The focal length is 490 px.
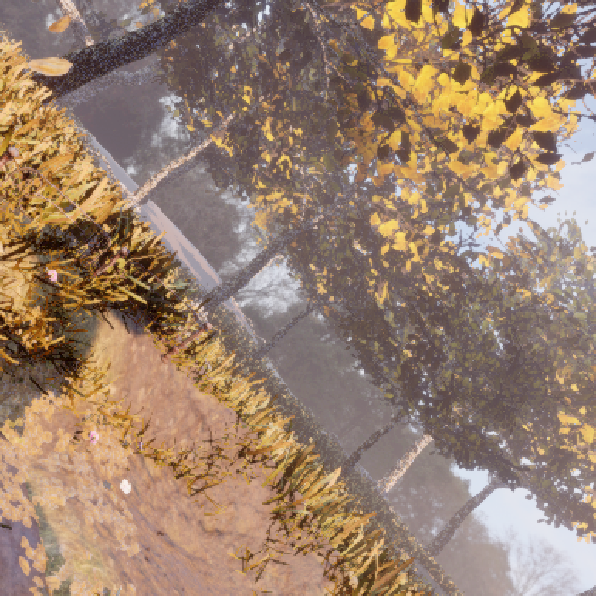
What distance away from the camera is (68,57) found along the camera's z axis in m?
16.0

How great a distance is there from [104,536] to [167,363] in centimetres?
363

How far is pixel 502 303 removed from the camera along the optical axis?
36524 mm

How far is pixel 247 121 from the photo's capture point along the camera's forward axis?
117 ft

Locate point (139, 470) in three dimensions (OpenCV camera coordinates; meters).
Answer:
(-2.40, 2.55, 7.43)

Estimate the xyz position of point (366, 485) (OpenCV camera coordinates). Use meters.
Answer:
(5.74, 16.07, 44.76)

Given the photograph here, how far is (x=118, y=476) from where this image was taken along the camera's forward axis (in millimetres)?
6813

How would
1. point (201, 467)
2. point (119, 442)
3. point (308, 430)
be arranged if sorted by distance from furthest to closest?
point (308, 430), point (201, 467), point (119, 442)

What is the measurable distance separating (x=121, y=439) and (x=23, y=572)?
10.3ft

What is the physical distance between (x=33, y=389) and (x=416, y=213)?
33.2 meters

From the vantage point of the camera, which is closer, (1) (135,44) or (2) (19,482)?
(2) (19,482)

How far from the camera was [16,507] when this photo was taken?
4634mm

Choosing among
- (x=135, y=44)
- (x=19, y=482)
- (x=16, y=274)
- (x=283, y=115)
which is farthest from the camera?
(x=283, y=115)

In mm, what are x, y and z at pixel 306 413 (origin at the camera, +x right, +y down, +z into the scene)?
(606, 10802, 48361)

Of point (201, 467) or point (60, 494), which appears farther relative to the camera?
point (201, 467)

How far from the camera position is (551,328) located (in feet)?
167

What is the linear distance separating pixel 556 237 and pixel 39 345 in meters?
60.1

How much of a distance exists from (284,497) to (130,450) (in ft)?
11.8

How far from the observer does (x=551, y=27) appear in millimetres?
17573

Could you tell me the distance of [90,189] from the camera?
816cm

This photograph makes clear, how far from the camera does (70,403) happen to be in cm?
641

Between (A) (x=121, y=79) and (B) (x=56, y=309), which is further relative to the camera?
(A) (x=121, y=79)

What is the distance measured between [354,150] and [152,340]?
21361 millimetres
